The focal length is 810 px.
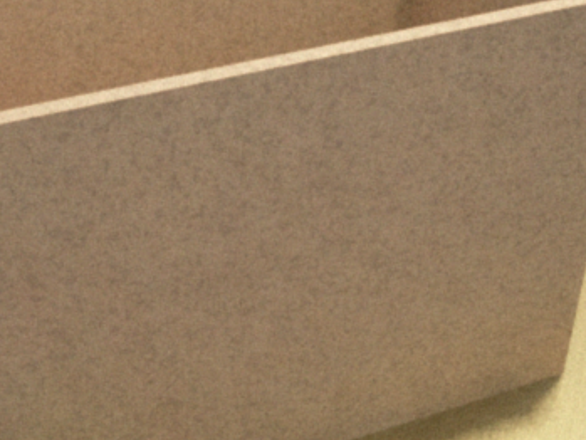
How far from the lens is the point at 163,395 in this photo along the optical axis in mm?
356

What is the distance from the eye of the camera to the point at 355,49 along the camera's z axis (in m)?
0.285

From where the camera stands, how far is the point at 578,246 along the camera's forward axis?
384mm

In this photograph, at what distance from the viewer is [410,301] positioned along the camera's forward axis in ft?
1.213

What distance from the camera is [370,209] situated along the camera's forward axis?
329mm

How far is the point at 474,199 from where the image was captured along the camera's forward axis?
34.4 centimetres
